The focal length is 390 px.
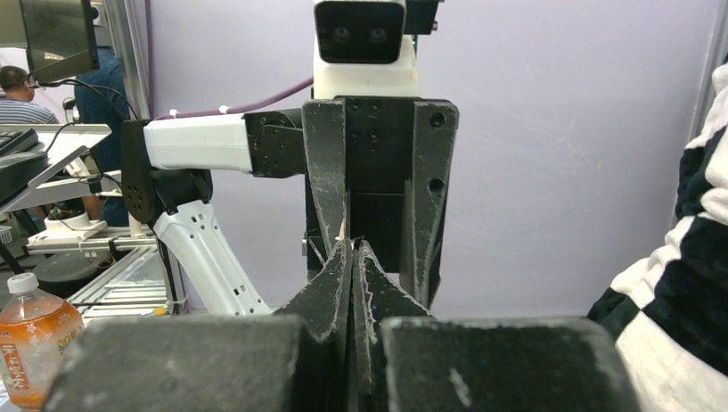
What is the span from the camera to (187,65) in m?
0.668

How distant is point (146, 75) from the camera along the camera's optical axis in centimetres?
65.6

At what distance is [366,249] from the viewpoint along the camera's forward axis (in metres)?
0.133

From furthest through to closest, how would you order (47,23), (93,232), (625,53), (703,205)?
(93,232), (625,53), (47,23), (703,205)

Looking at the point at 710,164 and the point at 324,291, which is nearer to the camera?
the point at 324,291

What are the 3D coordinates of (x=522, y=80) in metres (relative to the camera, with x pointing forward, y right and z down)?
(0.688, 0.282, -0.223)

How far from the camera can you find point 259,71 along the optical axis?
26.54 inches

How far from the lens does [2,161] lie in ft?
1.368

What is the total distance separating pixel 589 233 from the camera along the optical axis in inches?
30.58

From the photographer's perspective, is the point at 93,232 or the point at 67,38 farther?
the point at 93,232

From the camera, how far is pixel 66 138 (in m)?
0.486

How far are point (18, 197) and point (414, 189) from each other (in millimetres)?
466

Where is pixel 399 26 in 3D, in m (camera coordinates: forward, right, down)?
(0.184, 0.017, -0.086)

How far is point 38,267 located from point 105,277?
679mm

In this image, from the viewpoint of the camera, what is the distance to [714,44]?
0.666m

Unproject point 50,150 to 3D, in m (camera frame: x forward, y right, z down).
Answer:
(0.470, -0.392, -0.070)

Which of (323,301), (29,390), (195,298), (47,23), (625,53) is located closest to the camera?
(323,301)

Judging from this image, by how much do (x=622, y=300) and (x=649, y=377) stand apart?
16.3 centimetres

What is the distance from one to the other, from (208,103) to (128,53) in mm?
145

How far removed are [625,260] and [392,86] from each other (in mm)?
807

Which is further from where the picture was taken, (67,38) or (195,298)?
(195,298)

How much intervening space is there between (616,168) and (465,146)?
0.969ft

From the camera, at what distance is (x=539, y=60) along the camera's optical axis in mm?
678
